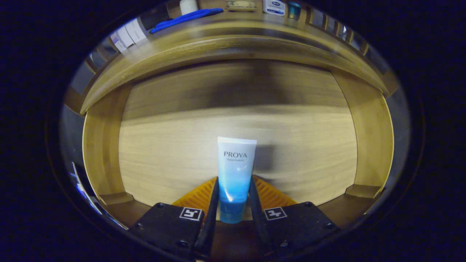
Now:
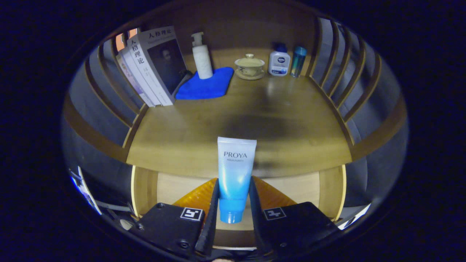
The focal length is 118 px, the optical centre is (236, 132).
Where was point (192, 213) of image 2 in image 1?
on the gripper
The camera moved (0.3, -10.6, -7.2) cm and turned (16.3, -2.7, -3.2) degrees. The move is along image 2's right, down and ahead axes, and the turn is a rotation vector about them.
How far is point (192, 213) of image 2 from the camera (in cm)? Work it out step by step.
Match in image 1: it moves with the camera, so can't triangulate
Depth by eye ≈ 5.5 cm
